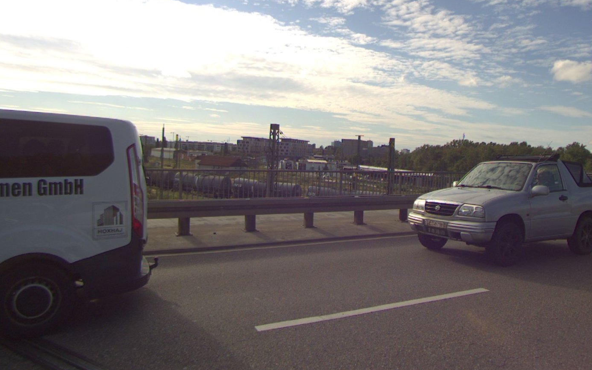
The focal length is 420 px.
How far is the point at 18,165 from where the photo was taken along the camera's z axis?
3.66 m

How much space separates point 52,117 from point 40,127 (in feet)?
0.52

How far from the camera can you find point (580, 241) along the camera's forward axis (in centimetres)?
750

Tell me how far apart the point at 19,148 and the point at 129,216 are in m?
1.05

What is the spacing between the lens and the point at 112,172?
156 inches

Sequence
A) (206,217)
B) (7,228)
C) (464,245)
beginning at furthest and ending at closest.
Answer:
(206,217), (464,245), (7,228)

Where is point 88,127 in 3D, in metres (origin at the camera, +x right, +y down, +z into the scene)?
(-1.87, -0.50, 3.87)

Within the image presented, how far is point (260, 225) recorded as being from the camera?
29.1 feet

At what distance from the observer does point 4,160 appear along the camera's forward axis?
3.57 metres

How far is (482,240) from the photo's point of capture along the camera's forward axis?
266 inches

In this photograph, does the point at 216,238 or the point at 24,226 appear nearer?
the point at 24,226

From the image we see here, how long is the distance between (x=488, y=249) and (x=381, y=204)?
3504 mm

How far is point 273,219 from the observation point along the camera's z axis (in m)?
9.51

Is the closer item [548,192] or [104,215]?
[104,215]

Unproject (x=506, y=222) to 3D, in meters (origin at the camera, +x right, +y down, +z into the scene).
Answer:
(3.29, 0.56, 6.51)

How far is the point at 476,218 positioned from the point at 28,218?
18.6 feet

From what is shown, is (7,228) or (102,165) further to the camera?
(102,165)

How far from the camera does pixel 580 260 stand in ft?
22.0

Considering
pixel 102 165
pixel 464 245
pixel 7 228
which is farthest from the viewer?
pixel 464 245

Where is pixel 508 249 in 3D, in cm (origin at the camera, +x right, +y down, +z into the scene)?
(334, 97, 653)

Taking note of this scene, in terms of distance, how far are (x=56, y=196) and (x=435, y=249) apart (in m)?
5.86

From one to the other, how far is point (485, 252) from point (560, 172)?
1998 mm

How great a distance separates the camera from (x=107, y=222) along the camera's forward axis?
3.96 m
